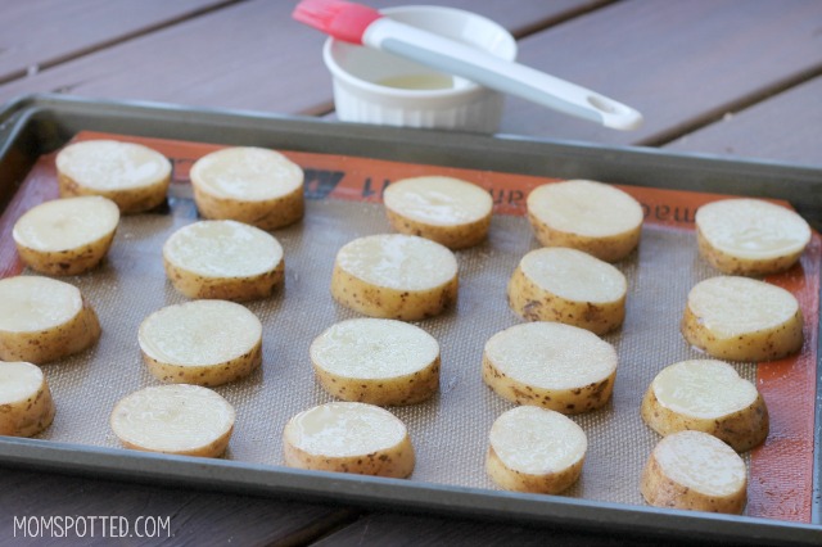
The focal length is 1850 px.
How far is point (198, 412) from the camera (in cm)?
82.3
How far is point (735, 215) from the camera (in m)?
0.955
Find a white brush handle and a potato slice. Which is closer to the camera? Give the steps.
White brush handle: at (498, 73), depth ≈ 96.9 cm
Potato slice: at (550, 366), depth ≈ 86.1 cm
Depths: 86.1 < 96.9
Answer: potato slice
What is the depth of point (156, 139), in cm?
101.3
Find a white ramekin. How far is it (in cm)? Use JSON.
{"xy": [407, 100], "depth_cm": 98.4}
